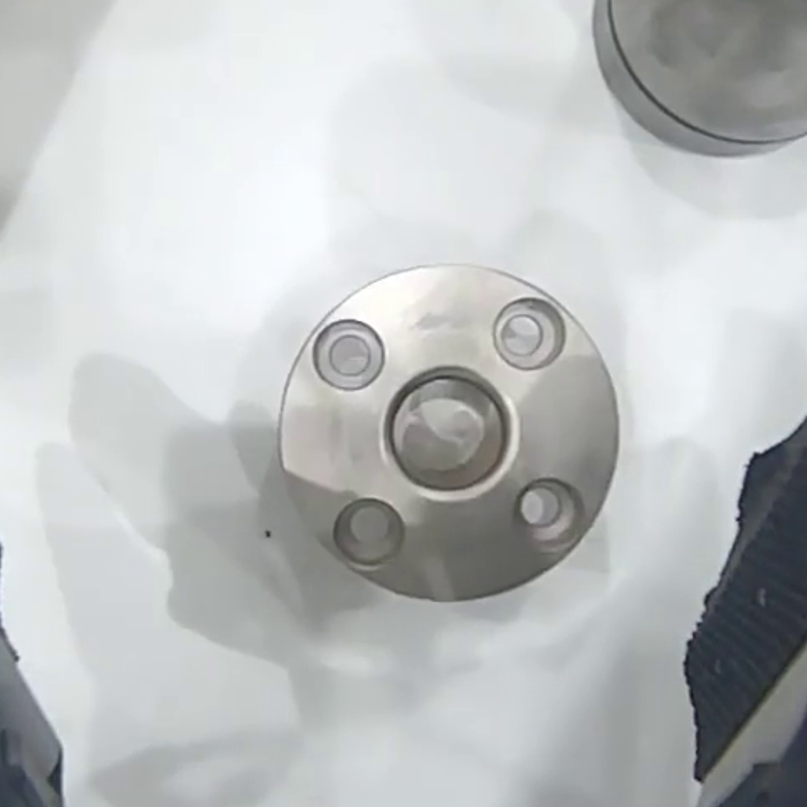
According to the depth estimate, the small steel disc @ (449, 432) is 131 millimetres from the camera.
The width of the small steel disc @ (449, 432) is 55 millimetres.
